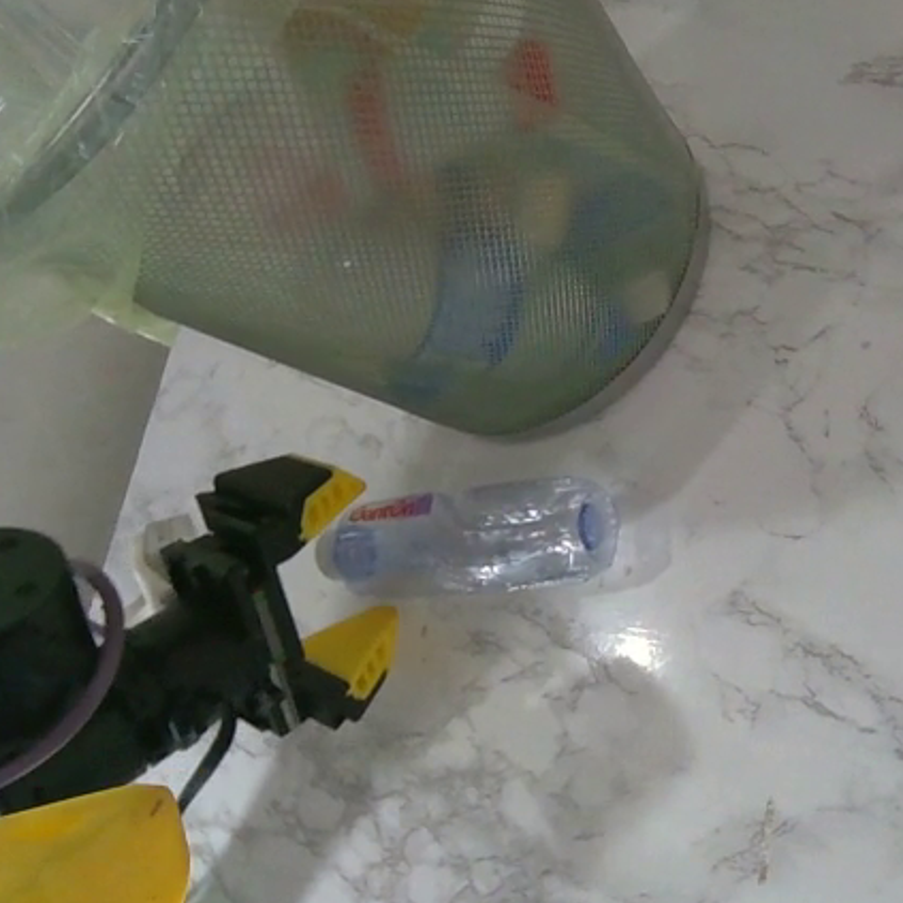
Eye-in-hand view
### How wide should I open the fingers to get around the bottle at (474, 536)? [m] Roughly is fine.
0.05 meters wide.

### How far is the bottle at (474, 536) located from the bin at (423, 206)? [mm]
It's about 177 millimeters.

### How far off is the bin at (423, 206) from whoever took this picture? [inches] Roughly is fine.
Roughly 12 inches.

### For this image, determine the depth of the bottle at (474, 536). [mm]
Maybe 425 millimeters.

